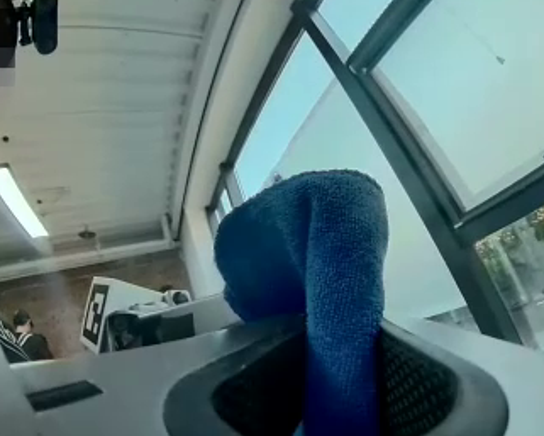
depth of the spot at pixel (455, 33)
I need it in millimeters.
613
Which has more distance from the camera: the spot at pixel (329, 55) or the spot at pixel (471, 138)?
spot at pixel (329, 55)
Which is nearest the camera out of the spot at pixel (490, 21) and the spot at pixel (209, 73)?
spot at pixel (490, 21)
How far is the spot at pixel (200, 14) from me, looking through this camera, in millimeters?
1454
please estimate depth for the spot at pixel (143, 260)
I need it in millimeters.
3936
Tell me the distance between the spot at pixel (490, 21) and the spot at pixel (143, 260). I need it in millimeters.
4545
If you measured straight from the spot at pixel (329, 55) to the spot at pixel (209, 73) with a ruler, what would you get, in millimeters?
1028
